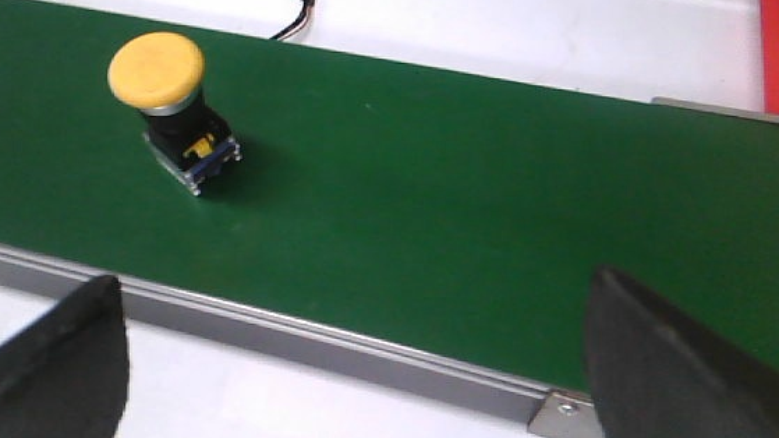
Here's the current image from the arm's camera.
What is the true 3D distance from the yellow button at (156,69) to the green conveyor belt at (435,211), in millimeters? 138 mm
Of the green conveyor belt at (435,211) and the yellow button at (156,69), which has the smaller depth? the yellow button
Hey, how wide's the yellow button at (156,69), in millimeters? 35 mm
